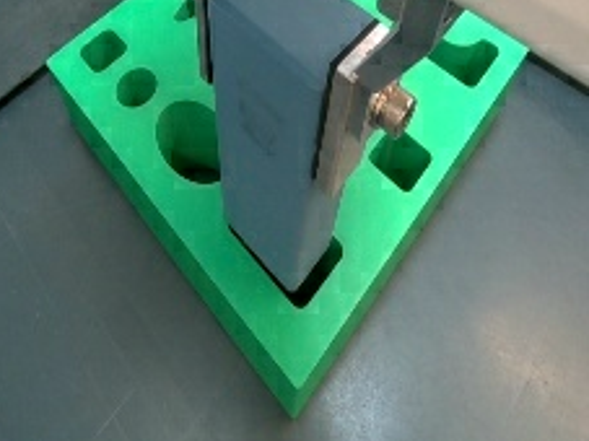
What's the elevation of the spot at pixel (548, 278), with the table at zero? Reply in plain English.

Its height is 0.000 m.

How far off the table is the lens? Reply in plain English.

It's 0.230 m up.

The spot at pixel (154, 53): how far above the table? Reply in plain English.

It's 0.049 m up.

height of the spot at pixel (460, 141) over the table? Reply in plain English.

It's 0.049 m up.

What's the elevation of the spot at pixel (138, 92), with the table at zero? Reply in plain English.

It's 0.035 m up.

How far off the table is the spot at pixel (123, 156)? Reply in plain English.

It's 0.049 m up.

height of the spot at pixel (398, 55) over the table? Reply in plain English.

Its height is 0.161 m.

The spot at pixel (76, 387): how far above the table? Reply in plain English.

Its height is 0.000 m.

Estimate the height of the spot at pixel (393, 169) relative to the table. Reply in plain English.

It's 0.021 m up.

